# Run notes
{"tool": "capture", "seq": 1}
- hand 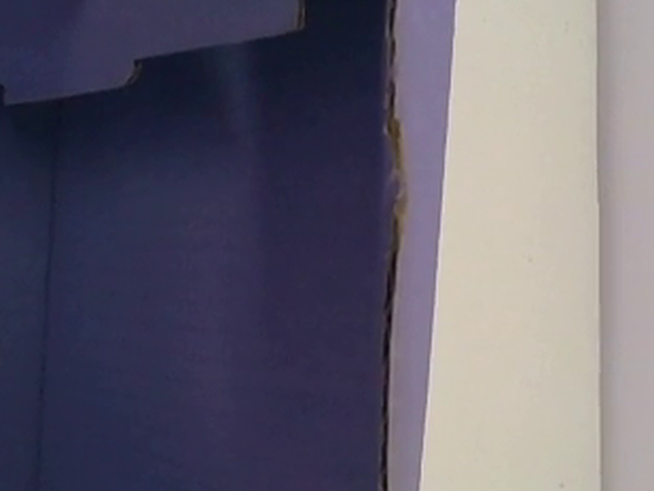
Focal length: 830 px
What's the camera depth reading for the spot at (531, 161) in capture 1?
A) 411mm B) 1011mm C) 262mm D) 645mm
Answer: A
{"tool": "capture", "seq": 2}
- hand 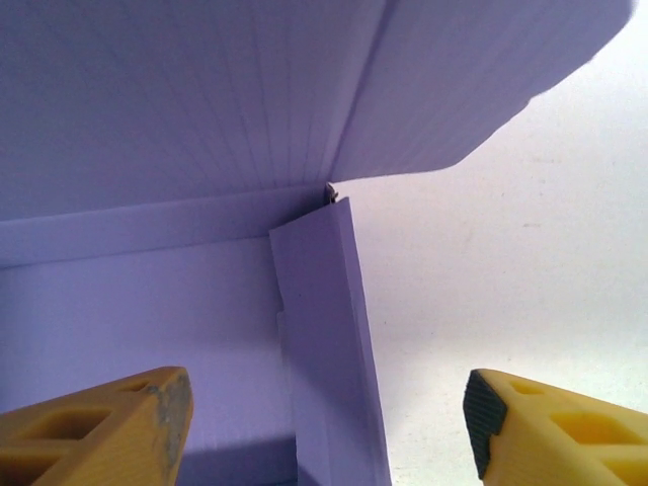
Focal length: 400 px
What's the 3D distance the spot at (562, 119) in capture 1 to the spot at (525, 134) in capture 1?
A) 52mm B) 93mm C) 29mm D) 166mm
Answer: A
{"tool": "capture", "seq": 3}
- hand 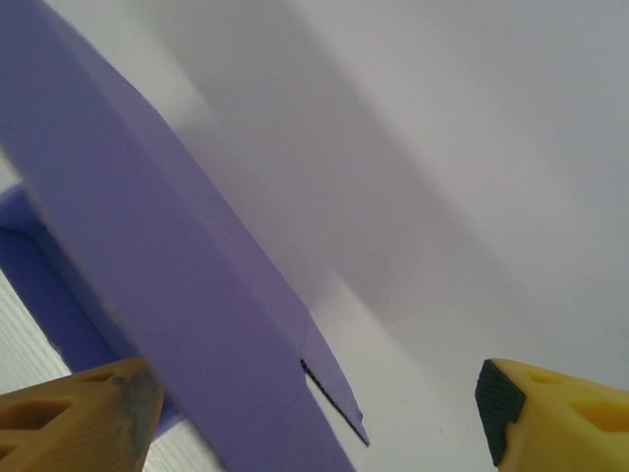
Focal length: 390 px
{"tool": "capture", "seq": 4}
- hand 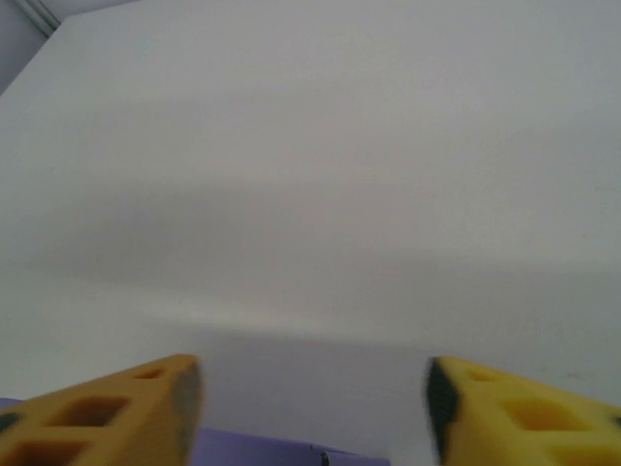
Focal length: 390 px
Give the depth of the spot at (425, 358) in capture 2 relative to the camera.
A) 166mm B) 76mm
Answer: A
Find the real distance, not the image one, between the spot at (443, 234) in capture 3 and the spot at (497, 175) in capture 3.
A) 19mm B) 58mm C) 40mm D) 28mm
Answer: B
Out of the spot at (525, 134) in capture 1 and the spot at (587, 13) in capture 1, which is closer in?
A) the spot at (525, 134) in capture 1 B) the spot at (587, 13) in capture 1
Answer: A
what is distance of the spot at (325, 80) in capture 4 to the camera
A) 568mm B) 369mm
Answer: B
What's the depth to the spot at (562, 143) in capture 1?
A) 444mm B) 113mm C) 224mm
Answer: A
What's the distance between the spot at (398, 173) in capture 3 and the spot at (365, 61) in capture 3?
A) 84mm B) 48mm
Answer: A
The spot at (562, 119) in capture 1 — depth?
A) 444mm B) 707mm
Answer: A
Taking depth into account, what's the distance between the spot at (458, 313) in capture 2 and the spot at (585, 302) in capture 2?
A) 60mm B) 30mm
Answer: A
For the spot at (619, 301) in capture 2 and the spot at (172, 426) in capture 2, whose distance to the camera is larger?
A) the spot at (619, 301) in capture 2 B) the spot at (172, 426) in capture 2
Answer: A
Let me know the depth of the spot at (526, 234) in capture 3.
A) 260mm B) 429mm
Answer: A
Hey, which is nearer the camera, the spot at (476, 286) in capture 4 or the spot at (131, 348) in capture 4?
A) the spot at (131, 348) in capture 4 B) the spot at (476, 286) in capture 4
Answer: B
